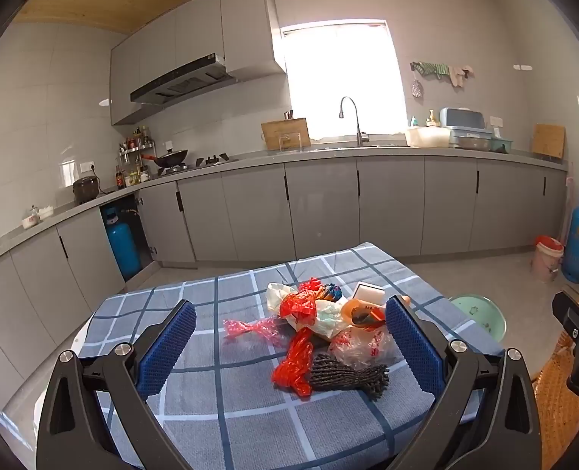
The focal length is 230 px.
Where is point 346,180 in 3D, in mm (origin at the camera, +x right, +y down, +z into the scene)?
(331, -317, 1321)

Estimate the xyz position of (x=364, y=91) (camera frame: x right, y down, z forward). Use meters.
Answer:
(0.605, -1.148, 1.548)

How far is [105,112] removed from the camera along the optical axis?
1572mm

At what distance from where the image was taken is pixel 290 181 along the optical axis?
1389 millimetres

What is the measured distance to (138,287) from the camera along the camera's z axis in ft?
5.341

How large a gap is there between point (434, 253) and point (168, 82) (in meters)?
2.319

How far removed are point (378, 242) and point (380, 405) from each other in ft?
4.171

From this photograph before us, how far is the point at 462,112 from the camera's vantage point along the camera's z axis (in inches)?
48.78

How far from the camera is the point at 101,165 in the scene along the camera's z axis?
5.401ft

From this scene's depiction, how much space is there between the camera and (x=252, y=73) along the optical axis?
1514 mm

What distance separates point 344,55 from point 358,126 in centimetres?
68.3

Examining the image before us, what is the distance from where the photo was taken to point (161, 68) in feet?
4.630

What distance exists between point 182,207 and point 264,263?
0.737 metres

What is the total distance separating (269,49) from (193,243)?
1.553m

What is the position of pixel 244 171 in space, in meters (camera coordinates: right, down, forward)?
(-0.282, -0.400, 1.420)

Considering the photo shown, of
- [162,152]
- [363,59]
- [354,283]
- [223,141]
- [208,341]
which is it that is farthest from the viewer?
[162,152]

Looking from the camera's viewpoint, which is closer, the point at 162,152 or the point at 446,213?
the point at 446,213

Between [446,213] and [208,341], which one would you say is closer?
[208,341]

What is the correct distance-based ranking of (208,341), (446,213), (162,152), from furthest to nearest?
(162,152), (446,213), (208,341)

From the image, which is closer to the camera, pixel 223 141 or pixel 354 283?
pixel 354 283

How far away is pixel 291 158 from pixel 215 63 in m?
0.916

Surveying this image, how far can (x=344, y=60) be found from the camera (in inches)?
58.29

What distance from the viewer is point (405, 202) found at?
129.3 centimetres
